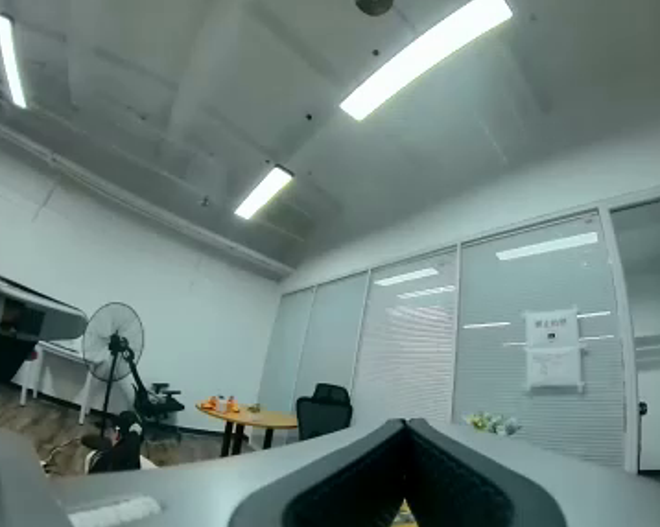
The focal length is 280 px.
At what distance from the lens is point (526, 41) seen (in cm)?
144.4

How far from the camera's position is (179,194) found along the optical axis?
13.121 ft

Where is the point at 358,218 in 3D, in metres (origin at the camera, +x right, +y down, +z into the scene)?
(0.347, -0.574, 3.530)

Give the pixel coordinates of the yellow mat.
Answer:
(400, 518)

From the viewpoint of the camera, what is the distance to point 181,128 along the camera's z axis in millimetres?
3410

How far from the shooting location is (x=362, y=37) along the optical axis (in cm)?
200.5

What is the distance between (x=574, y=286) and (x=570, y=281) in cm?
4.4

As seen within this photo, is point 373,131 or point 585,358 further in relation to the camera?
point 373,131

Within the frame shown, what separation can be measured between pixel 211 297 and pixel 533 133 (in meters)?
4.422

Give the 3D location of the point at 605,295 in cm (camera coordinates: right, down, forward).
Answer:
(145.2, 15.1, 101.4)

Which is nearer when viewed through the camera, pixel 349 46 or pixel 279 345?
pixel 349 46

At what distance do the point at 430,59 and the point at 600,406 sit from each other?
2088 mm

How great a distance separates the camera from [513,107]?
6.056 feet

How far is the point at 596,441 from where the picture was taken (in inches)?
30.79

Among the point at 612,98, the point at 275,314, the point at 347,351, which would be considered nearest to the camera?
the point at 612,98

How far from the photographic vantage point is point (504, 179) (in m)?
1.907

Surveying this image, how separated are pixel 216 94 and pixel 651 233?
4.015m

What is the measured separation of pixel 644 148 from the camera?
1004 mm
